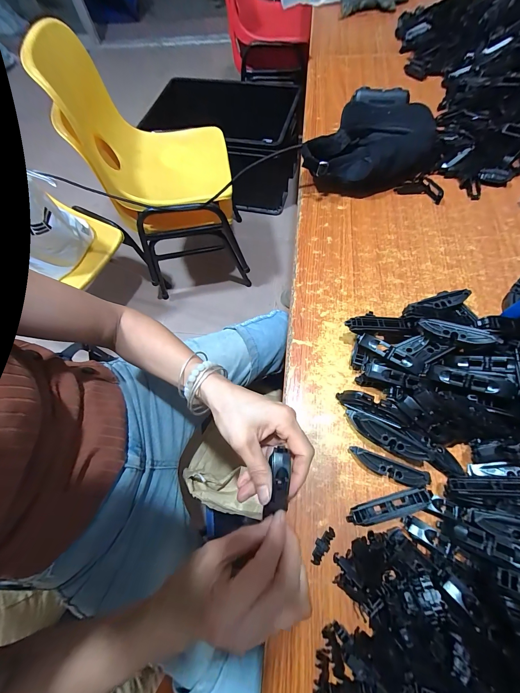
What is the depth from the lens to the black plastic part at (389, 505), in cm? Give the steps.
Edges: (347, 521), (432, 493)
Actual size parallel to the image plane ≈ 9.0 cm
Size in the image = sqrt((432 - 347)^2 + (521 - 493)^2) = 89 px
Focal length ≈ 280 px
Depth = focal length * actual size / size in the image = 280 * 9.0 / 89 = 28.3 cm
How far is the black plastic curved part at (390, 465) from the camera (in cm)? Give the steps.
Edges: (348, 450), (431, 481)
Actual size parallel to the image plane ≈ 9.5 cm
Size in the image = sqrt((431 - 348)^2 + (481 - 450)^2) = 89 px
Depth = focal length * actual size / size in the image = 280 * 9.5 / 89 = 29.9 cm
